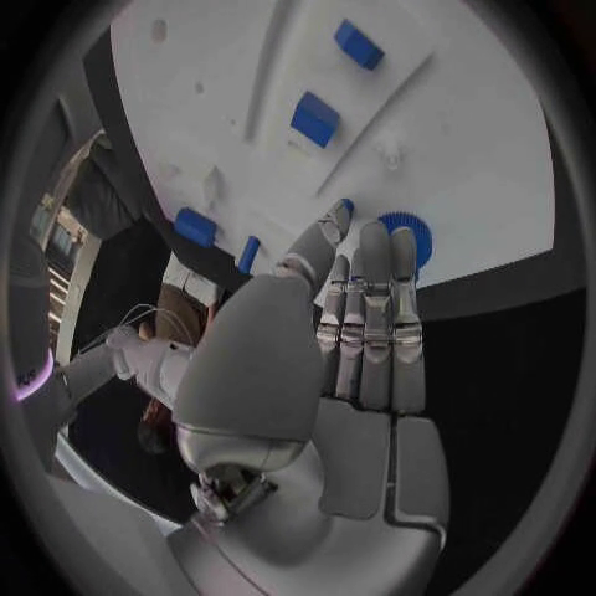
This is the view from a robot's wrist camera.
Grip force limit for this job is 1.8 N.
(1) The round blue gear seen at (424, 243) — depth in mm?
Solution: 112 millimeters.
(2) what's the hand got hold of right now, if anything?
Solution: Looks like nothing, fingers are by the ridged round part
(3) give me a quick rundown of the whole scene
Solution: A grey robotic hand reaches over a white surface with several blue parts on it, including blocks, a small cylinder and a round ridged piece. The view is a round fisheye. Another robot arm and what looks like a person are visible off to the left.
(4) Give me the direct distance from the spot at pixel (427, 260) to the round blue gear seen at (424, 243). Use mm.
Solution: 19 millimeters.
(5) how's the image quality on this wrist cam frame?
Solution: Dim, a bit soft, with dark fisheye edges
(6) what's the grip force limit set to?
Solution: The grip force limit is 1.8 N.
